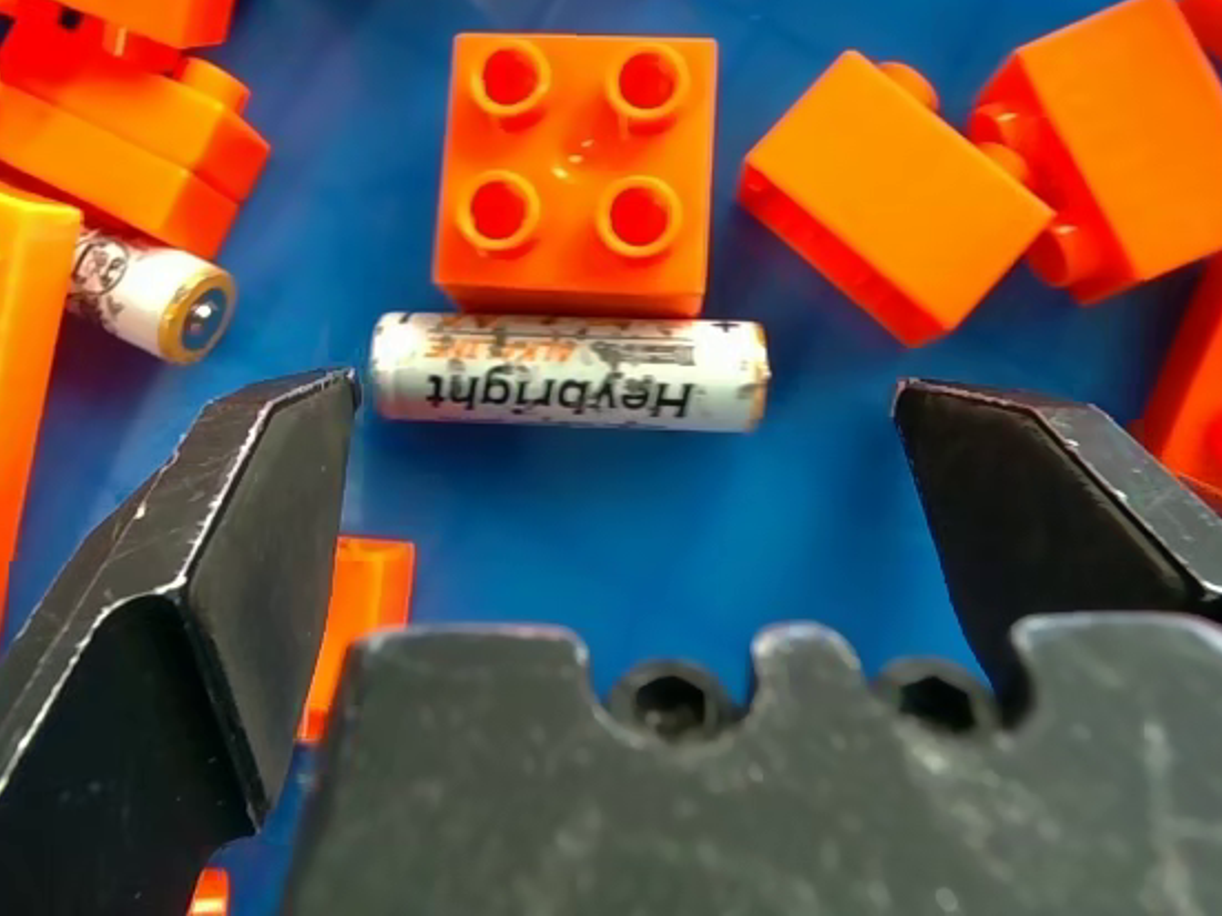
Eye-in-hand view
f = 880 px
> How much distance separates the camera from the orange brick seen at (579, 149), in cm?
9.5
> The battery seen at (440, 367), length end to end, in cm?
4.7
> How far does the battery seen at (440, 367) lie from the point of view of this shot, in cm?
10.2
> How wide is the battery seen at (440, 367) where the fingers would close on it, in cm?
1.2
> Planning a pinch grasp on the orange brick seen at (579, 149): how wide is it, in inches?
1.1
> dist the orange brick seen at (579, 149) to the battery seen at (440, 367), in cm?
2.9
